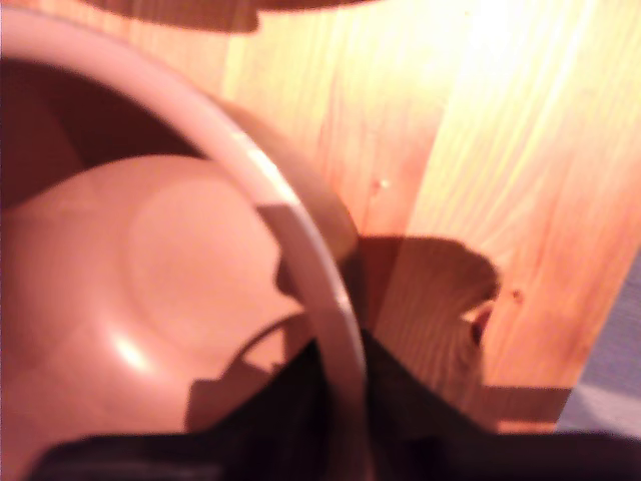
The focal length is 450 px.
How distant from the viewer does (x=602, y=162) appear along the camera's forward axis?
0.165 m

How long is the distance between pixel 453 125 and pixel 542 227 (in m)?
0.052

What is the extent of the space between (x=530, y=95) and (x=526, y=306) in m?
0.082

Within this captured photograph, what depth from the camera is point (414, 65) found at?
0.170 m

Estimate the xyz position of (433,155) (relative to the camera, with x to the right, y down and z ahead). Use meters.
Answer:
(0.043, -0.032, 0.177)

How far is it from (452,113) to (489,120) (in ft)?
0.045

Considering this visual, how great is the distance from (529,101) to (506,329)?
0.090 m

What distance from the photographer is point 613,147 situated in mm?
163

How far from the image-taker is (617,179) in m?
0.166

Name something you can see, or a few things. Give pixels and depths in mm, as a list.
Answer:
- wooden table [481,149]: 172 mm

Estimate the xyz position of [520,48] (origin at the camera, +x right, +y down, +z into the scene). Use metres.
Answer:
(0.070, -0.068, 0.162)

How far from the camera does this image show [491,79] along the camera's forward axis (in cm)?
16.6

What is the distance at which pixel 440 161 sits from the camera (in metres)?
0.177

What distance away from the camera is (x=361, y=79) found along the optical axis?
0.176 meters

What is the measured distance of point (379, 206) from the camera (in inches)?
7.36
